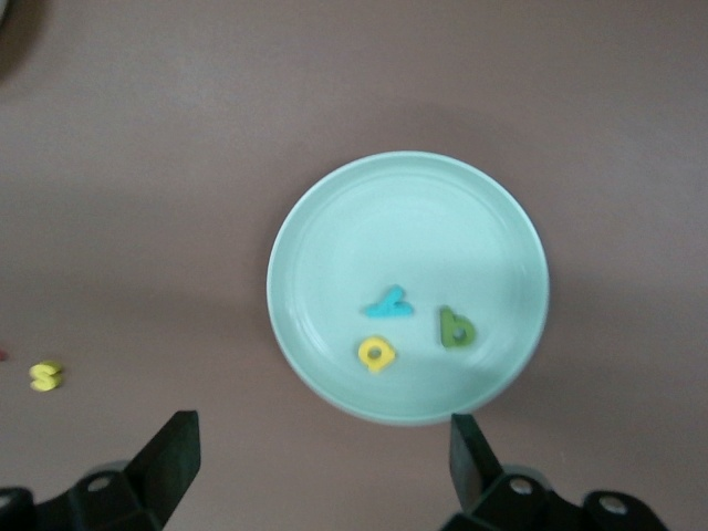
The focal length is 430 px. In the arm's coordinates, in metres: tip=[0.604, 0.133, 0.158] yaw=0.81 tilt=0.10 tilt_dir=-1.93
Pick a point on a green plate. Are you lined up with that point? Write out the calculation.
Green plate: pixel (398, 221)
Going straight down, the gripper lands at: (361, 310)
Offset right in the picture ≈ 0.029 m
Offset up in the picture ≈ 0.068 m
Picture right, in the arm's axes = (cos(yaw), sin(yaw)) = (cos(0.81), sin(0.81)) = (0.689, 0.724)
Picture up, in the arm's axes = (-sin(yaw), cos(yaw)) = (-0.724, 0.689)
Move = offset right × picture right + offset up × picture up = 0.029 × (0.689, 0.724) + 0.068 × (-0.724, 0.689) = (-0.029, 0.068) m
Goal = tip + move = (0.604, 0.133) + (-0.029, 0.068) = (0.575, 0.201) m
Length of the move = √((-0.029)² + 0.068²) = 0.074 m
Lined up (within 0.02 m)? 0.074 ≥ 0.02, so no
